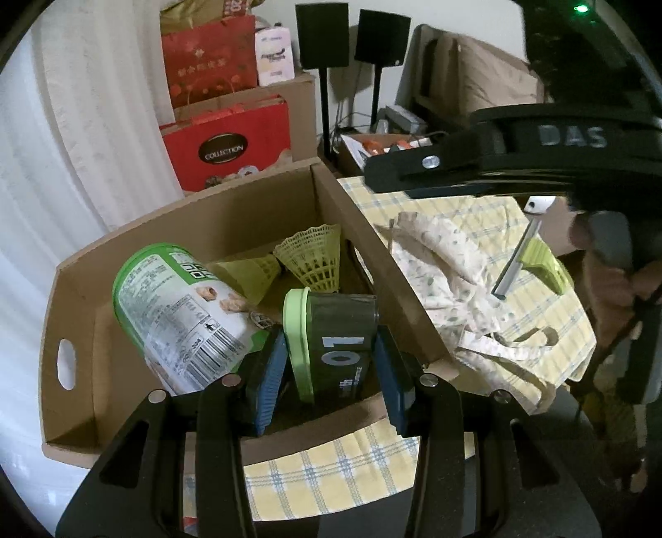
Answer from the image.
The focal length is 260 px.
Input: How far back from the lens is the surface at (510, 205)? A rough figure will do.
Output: 36 centimeters
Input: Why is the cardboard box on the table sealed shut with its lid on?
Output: It isn't sealed; the cardboard box is open at the top, and you can see things inside it.
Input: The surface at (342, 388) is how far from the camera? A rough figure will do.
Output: 14 centimeters
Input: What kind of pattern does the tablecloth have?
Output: The tablecloth has a checked, plaid-like pattern.
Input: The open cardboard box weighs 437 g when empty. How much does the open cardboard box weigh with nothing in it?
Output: 437 g
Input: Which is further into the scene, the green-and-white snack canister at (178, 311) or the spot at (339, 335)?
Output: The green-and-white snack canister
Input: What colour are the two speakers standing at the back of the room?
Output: The two speakers are black.
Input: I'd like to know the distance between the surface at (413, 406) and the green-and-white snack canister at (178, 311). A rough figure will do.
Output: 14 centimeters
